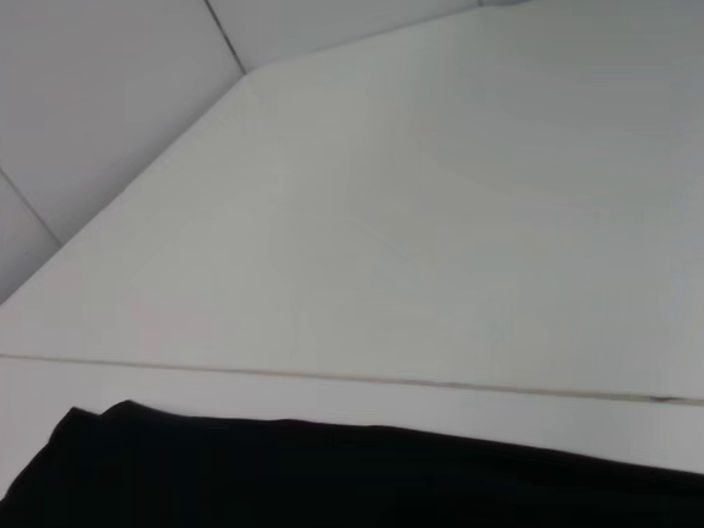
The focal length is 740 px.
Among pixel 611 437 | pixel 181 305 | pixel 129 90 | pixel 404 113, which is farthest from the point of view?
pixel 129 90

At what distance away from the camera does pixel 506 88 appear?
2.289 feet

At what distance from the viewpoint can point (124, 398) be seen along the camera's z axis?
0.558 metres

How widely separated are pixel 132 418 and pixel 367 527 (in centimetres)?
23.1

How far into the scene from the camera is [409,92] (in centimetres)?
79.5

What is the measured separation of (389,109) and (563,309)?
1.338ft

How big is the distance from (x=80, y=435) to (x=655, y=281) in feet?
1.303

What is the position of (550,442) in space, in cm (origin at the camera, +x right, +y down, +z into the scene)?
(9.7, 8.7, 36.0)

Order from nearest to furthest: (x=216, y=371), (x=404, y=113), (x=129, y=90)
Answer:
(x=216, y=371) → (x=404, y=113) → (x=129, y=90)

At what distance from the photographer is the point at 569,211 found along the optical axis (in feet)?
1.652

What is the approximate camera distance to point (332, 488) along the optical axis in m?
0.394

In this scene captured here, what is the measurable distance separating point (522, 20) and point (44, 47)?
53.8 cm

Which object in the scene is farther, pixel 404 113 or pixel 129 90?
pixel 129 90

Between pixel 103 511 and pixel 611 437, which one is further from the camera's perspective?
pixel 103 511

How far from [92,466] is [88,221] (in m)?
0.492

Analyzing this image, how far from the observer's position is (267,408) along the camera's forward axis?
1.553ft

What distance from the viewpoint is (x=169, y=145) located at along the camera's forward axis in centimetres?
100.9

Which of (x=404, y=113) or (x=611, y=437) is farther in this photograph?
(x=404, y=113)

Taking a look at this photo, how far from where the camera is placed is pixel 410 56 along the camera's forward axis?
2.863 ft

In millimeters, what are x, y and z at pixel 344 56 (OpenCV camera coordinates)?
(-9, -270, 973)

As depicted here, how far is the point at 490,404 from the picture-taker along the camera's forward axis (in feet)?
1.297

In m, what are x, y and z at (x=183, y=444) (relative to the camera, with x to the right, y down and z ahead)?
(-0.108, 0.116, 0.479)

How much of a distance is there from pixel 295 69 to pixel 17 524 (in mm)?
703
